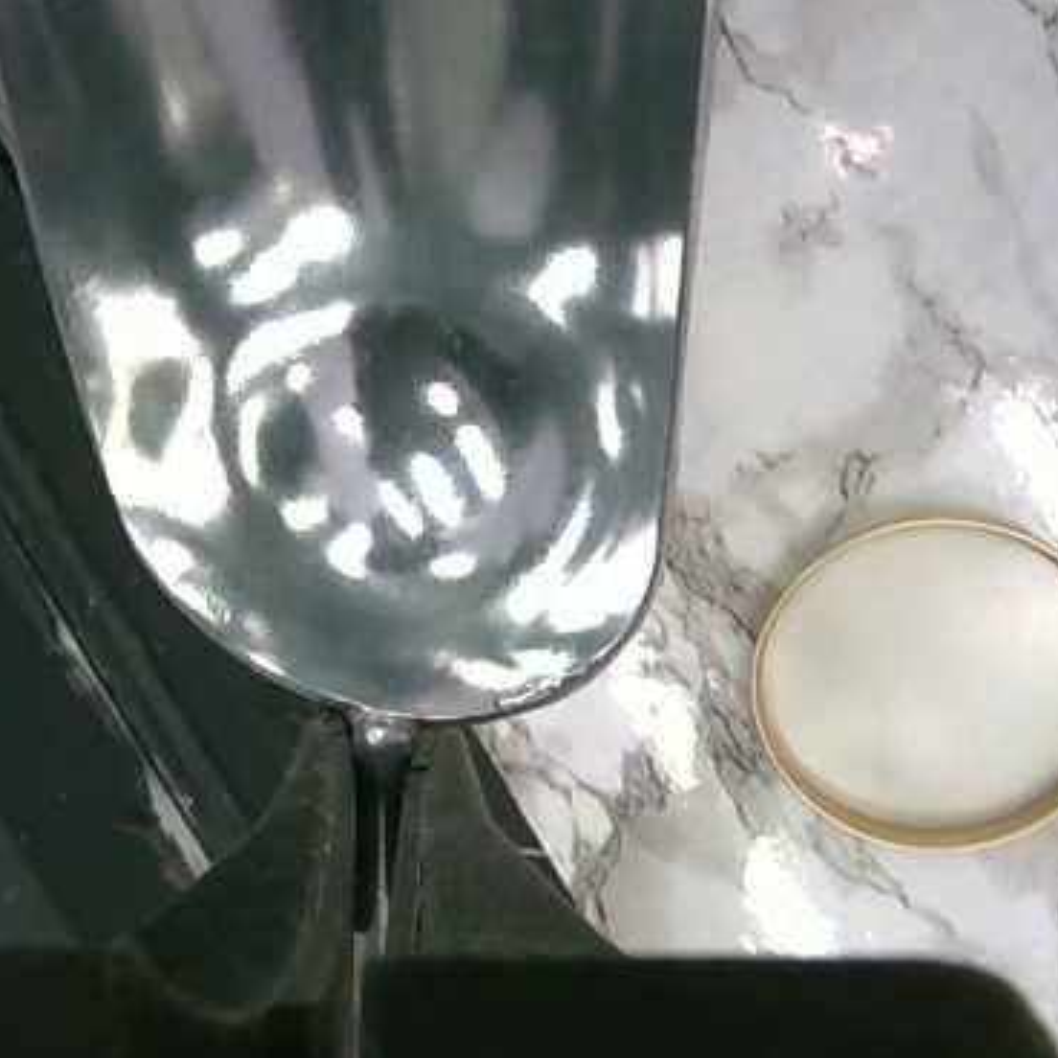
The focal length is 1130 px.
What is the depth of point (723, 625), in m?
0.298
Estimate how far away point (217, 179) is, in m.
0.105
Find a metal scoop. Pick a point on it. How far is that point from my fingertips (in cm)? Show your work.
Where the fingertips would meet: pixel (395, 742), depth ≈ 14.9 cm
Metal scoop: pixel (355, 153), depth ≈ 10.4 cm
Forward = object depth - fingertip depth = 10.4 - 14.9 = -4.5 cm
Right of the fingertips ≈ -0.2 cm
Down from the fingertips ≈ -6.0 cm
Distance = √(forward² + right² + down²) = √((-4.5)² + (-0.2)² + (-6.0)²) = 7.5 cm
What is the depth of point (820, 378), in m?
0.278
